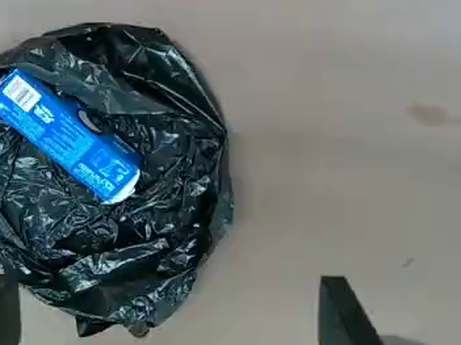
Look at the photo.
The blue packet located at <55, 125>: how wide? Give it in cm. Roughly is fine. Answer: approximately 6 centimetres
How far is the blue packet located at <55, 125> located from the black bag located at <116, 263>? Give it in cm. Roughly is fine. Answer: approximately 20 centimetres
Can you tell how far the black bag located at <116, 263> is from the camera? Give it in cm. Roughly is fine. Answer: approximately 64 centimetres
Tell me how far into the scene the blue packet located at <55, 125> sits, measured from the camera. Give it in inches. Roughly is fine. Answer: approximately 22 inches
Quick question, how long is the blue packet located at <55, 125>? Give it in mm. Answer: approximately 185 millimetres
